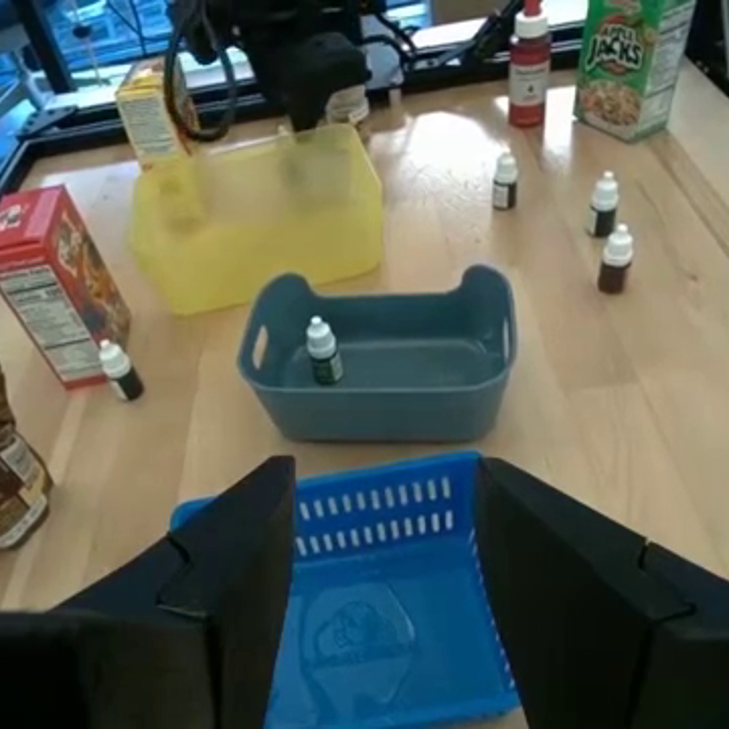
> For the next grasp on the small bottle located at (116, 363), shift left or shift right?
Left.
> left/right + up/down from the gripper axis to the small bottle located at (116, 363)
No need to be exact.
Left by 15 cm, down by 9 cm.
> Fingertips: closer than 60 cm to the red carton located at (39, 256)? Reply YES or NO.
YES.
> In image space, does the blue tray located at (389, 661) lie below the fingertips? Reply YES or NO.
YES.
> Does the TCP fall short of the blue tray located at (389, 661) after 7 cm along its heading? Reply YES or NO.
YES.
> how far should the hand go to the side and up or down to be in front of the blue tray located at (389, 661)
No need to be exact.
Right by 2 cm, down by 18 cm.
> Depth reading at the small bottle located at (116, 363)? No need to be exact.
43 cm.
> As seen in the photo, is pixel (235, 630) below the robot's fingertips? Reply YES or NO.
YES.
